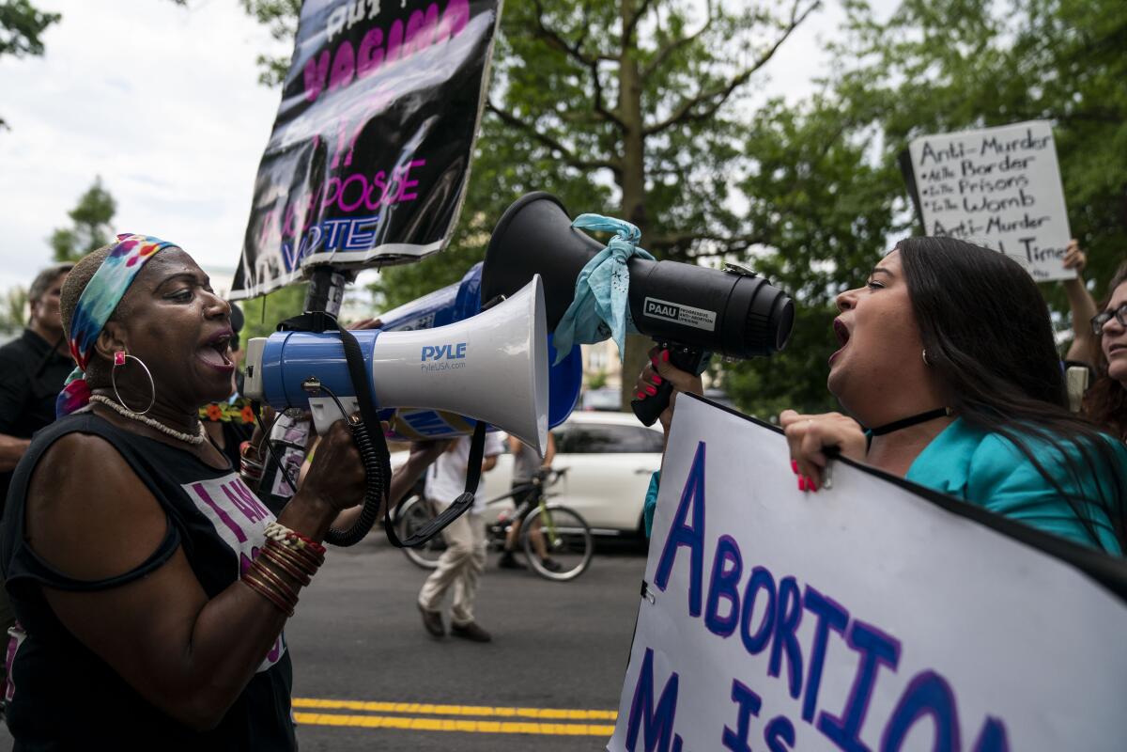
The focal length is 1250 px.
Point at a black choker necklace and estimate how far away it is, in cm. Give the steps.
Location: (911, 420)
Edges: (869, 431), (950, 409)
Span in pixels = √((950 − 869)² + (431 − 409)²) = 84 px
Physical span ≈ 10.1 cm
Depth = focal length × physical span / span in pixels = 1250 × 10.1 / 84 = 150.3 cm
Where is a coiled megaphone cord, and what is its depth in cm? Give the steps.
Location: (370, 478)
Edges: (357, 415), (362, 539)
Span in pixels = √((362 − 357)² + (539 − 415)²) = 124 px
Physical span ≈ 15.3 cm
Depth = focal length × physical span / span in pixels = 1250 × 15.3 / 124 = 154.2 cm
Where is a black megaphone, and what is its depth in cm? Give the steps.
Location: (653, 292)
Edges: (490, 238), (785, 342)
Span in pixels = √((785 − 490)² + (342 − 238)²) = 313 px
Physical span ≈ 39.5 cm
Depth = focal length × physical span / span in pixels = 1250 × 39.5 / 313 = 157.7 cm
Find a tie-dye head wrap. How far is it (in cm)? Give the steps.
Location: (102, 309)
Edges: (55, 415), (136, 235)
Span in pixels = √((136 − 55)² + (415 − 235)²) = 197 px
Physical span ≈ 24.8 cm
Depth = focal length × physical span / span in pixels = 1250 × 24.8 / 197 = 157.4 cm
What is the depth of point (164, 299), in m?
1.590
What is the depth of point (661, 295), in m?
1.570
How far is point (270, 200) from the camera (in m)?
2.144
